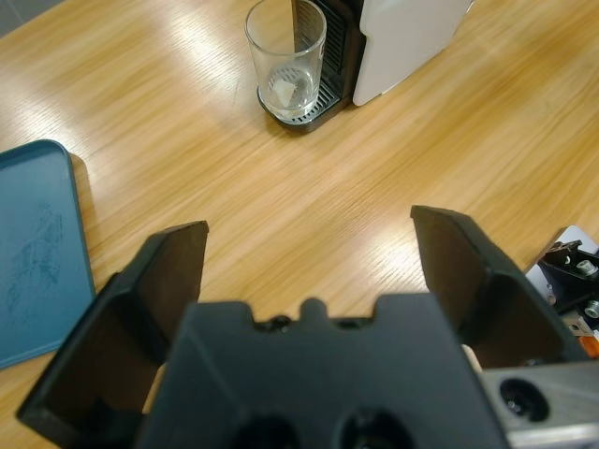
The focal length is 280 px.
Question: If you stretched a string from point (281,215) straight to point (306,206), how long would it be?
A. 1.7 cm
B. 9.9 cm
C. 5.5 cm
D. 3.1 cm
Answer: D

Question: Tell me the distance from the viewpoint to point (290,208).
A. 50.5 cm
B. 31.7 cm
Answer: B

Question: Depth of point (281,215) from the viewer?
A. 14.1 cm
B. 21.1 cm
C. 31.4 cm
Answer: C

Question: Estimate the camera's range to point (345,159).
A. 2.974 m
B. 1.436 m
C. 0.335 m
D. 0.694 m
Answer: C

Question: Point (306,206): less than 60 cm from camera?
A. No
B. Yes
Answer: B

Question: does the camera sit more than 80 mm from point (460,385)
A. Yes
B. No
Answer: B

